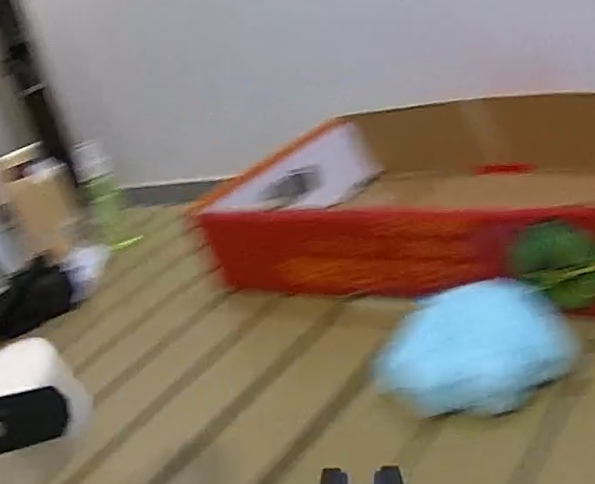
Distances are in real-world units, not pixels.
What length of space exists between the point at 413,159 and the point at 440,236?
0.269m

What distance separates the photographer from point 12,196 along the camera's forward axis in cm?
75.5

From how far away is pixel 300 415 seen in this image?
34.0 cm

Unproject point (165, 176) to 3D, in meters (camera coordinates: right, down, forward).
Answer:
(-0.575, -0.293, 2.799)

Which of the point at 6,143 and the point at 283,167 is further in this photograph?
the point at 6,143

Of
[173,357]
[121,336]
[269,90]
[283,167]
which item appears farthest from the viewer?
[269,90]

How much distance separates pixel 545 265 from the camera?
329 mm

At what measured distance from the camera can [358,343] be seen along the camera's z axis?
0.384 metres

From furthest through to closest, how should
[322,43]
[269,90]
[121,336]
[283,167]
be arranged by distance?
[269,90] → [322,43] → [283,167] → [121,336]

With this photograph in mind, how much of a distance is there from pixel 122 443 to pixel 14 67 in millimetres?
3852

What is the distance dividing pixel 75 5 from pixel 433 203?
2.606 meters

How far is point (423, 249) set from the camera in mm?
374

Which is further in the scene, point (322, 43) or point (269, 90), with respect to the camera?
point (269, 90)

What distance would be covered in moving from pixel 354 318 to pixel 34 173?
0.499m

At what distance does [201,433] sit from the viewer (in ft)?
1.156

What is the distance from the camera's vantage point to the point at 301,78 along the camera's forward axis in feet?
6.685

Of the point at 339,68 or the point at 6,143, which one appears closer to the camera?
the point at 339,68

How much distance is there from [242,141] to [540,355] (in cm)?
214.8

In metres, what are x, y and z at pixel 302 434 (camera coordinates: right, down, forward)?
(0.002, 0.098, 0.325)

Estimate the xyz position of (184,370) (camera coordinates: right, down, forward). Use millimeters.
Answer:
(-76, 84, 427)

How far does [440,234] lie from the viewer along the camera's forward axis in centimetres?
36.0

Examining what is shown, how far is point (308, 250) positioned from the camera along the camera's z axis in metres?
0.434

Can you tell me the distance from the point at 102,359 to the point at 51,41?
2891 mm
